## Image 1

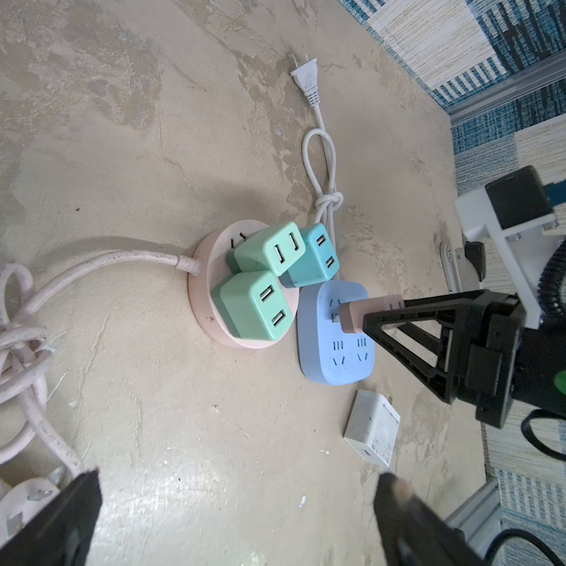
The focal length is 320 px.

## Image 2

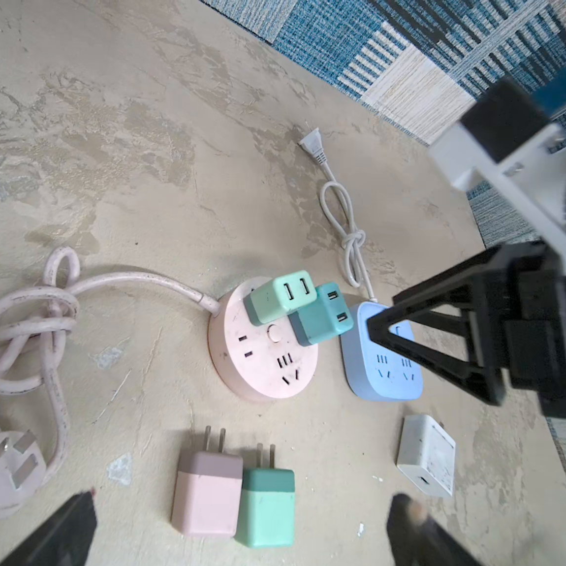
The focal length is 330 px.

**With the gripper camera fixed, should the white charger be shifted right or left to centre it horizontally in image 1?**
left

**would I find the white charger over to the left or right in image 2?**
right

